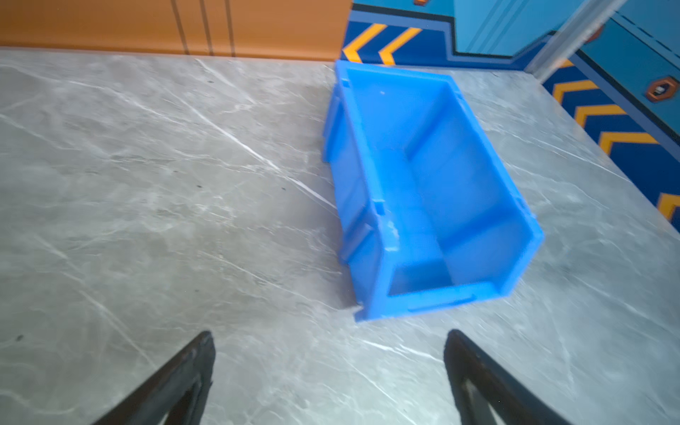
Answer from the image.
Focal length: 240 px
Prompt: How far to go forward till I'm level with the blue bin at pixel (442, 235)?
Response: 19.4 cm

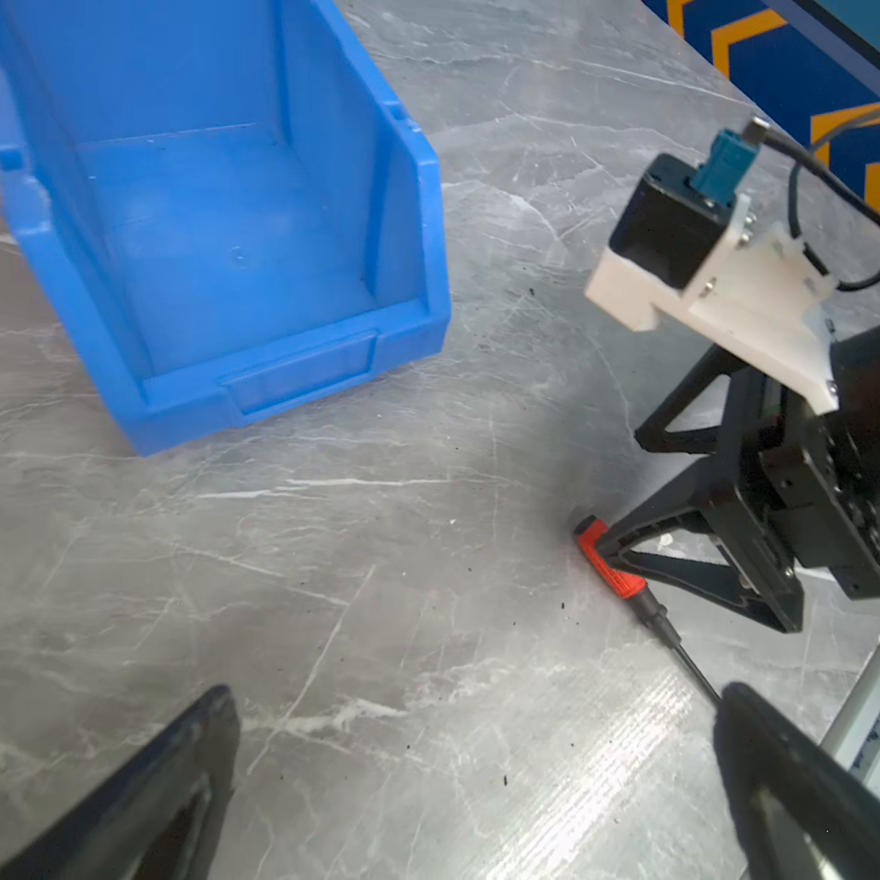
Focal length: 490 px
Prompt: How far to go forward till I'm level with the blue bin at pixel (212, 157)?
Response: 31.7 cm

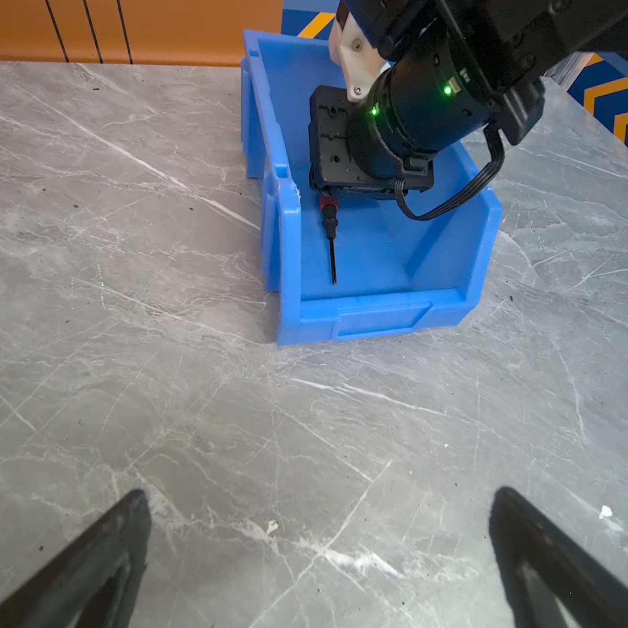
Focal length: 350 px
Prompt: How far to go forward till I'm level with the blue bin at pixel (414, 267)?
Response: 24.5 cm

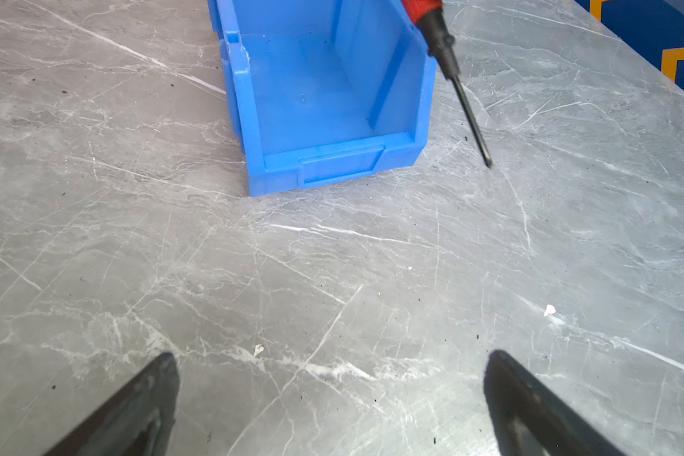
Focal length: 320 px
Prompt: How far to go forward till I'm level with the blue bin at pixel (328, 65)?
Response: 34.7 cm

